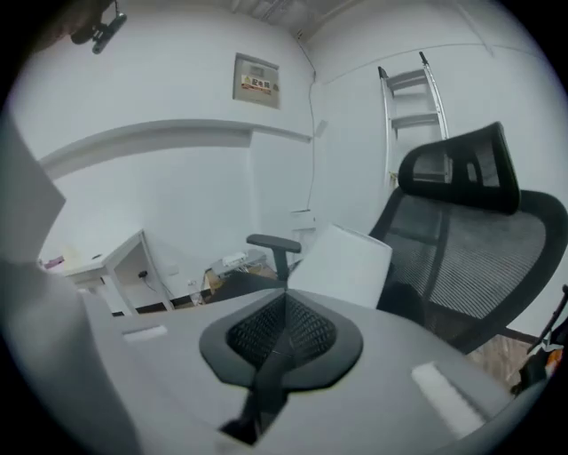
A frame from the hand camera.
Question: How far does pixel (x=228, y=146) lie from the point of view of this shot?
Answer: 37.6 in

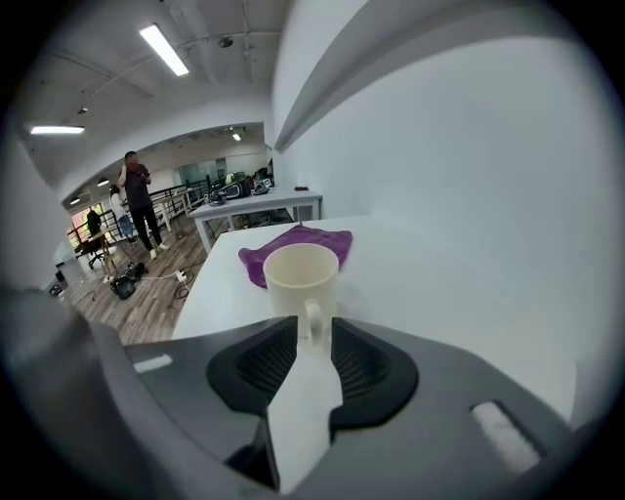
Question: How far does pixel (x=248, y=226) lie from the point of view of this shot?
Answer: 93.7 in

